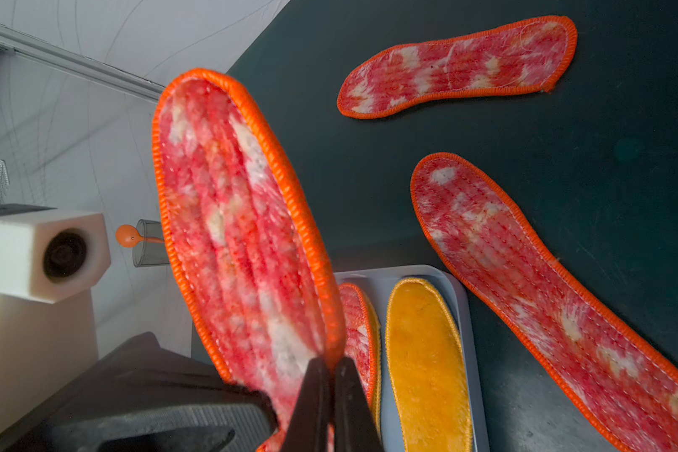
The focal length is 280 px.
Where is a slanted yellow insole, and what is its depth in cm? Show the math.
Location: (424, 344)
Edge pixels: (392, 383), (465, 372)
Span in pixels = √((465 − 392)² + (383 − 372)²) = 74 px
Physical span ≈ 6.9 cm
Distance = focal length × physical span ÷ span in pixels = 280 × 6.9 ÷ 74 = 26.1 cm
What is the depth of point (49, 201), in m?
0.572
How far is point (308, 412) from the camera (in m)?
0.068
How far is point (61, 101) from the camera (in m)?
0.597
